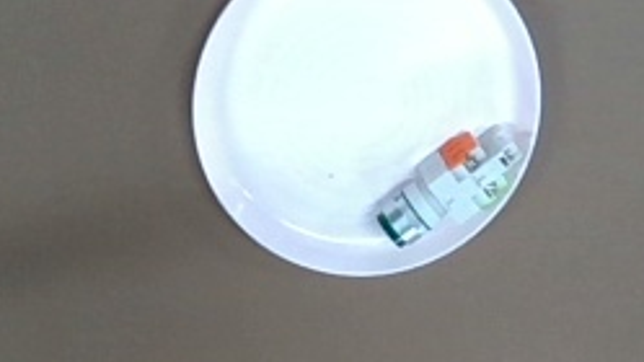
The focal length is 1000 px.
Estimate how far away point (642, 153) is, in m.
0.563
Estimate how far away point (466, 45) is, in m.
0.529
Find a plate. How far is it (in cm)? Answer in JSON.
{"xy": [371, 45], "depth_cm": 52.7}
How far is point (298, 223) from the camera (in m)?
0.569
